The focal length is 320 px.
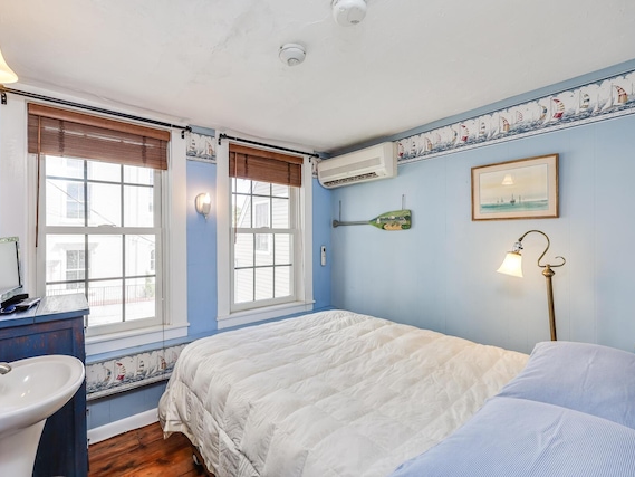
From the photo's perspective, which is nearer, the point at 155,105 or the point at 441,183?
the point at 155,105

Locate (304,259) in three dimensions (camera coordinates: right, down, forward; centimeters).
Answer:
(-15, 23, 337)

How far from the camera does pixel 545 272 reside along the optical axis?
2034 mm

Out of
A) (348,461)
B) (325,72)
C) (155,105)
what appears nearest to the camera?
(348,461)

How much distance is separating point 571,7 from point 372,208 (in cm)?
201

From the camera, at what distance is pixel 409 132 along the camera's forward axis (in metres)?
2.88

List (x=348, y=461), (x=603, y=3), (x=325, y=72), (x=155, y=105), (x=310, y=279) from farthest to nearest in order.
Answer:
(x=310, y=279) > (x=155, y=105) > (x=325, y=72) > (x=603, y=3) > (x=348, y=461)

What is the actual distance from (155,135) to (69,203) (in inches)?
30.4

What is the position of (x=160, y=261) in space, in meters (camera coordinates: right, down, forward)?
(-1.26, 0.19, 2.47)

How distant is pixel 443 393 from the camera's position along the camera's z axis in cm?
142

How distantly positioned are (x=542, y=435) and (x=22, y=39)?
255cm

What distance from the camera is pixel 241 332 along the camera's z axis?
2.23 m

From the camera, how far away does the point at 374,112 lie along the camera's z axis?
2.48 metres

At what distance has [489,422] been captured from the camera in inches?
35.9

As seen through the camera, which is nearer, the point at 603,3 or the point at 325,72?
the point at 603,3

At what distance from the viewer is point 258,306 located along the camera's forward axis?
3.09 metres

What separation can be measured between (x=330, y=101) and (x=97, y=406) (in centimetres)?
266

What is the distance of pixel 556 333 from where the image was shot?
2.11 meters

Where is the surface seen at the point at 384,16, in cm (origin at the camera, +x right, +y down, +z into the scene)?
(29, -98, 141)

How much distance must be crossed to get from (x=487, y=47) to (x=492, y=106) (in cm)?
83

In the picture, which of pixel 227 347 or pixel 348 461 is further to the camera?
pixel 227 347

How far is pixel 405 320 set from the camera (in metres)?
2.92

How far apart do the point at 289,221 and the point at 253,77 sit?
66.7 inches
